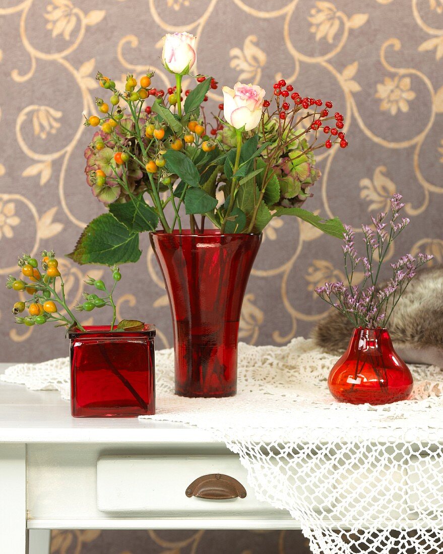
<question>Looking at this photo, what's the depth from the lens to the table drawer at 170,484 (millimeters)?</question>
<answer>About 1040 millimeters from the camera.</answer>
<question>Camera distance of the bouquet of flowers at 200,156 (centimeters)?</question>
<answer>Somewhere near 113.4 centimeters.</answer>
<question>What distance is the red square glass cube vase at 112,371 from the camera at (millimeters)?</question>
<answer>Somewhere near 1074 millimeters.</answer>
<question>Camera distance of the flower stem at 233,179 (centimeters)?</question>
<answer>Maybe 111.7 centimeters.</answer>
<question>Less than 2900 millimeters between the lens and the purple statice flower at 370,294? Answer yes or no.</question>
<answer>yes</answer>
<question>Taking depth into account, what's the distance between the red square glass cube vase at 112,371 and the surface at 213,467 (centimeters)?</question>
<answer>About 15.9 centimeters, straight-line.</answer>
